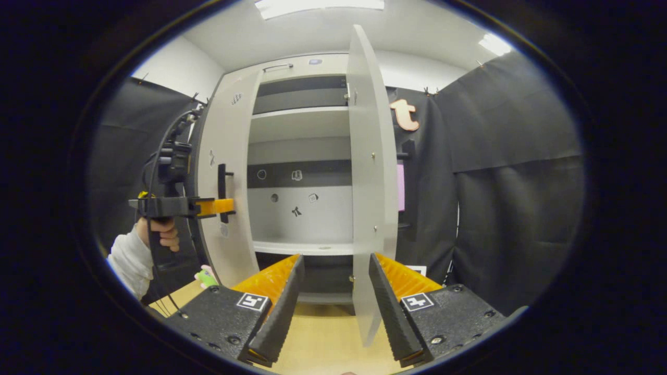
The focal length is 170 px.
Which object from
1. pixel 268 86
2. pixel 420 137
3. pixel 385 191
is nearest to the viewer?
pixel 385 191

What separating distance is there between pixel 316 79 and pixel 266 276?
0.59m

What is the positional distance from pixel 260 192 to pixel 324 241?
391 millimetres

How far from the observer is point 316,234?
28.70 inches

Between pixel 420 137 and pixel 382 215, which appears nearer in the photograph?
pixel 382 215

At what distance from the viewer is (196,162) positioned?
389 mm

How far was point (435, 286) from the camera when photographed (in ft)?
0.25

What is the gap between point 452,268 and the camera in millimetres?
902

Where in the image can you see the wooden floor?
(322,338)

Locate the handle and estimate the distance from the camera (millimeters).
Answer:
(222, 192), 337 millimeters

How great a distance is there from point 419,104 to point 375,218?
114.3cm

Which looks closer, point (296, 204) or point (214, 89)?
point (214, 89)

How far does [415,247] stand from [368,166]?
950mm

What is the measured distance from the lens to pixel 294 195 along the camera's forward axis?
28.42 inches

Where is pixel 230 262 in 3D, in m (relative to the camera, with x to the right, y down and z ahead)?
(-0.305, 0.235, 0.377)

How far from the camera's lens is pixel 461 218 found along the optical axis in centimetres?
84.3

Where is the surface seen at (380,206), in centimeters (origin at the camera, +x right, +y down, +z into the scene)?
(5.1, 1.9, 18.0)

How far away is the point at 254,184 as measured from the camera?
724 mm

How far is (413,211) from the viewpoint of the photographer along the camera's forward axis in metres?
0.19
